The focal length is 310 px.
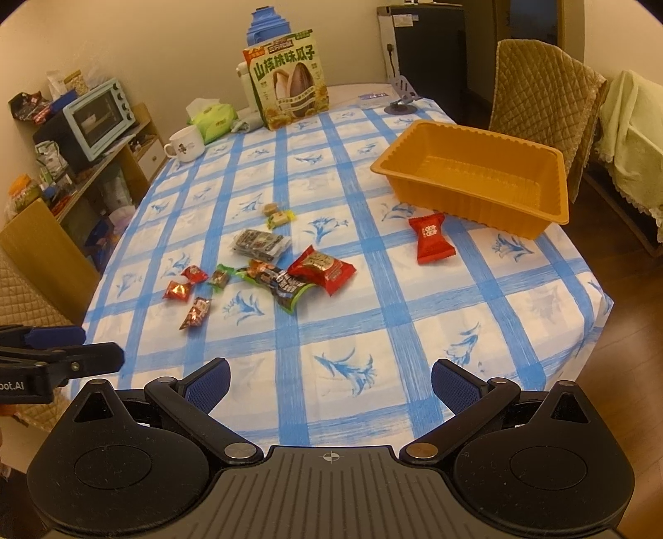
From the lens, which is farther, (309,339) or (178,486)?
(309,339)

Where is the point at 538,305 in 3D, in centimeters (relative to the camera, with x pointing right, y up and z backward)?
(23.4, -2.1, -29.5)

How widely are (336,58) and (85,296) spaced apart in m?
1.462

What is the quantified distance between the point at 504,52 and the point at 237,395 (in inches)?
45.94

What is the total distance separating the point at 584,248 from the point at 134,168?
2241 mm

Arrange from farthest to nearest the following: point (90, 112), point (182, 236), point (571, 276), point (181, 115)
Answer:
point (181, 115) > point (90, 112) > point (182, 236) > point (571, 276)

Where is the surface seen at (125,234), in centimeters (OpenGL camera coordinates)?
(-45.2, 11.5, -57.0)

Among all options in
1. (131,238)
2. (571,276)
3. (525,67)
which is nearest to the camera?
(571,276)

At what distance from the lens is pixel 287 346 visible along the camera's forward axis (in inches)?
12.85

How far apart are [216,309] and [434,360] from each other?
10.55 inches

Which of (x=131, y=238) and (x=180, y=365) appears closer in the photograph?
(x=180, y=365)

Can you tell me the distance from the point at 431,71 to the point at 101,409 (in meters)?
1.316

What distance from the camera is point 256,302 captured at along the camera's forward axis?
14.66 inches

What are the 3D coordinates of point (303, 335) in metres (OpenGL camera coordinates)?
(-0.029, -0.052, -0.331)

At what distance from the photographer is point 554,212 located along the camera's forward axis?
0.315 meters

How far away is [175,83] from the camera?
1.133 m

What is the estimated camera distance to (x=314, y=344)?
0.322 metres

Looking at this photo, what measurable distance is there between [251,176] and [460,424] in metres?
0.613

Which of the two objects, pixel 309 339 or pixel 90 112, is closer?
pixel 309 339

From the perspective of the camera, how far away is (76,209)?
1109 millimetres

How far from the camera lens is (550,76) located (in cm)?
55.8

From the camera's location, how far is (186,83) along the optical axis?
115.1 cm

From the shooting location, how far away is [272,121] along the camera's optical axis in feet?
2.354
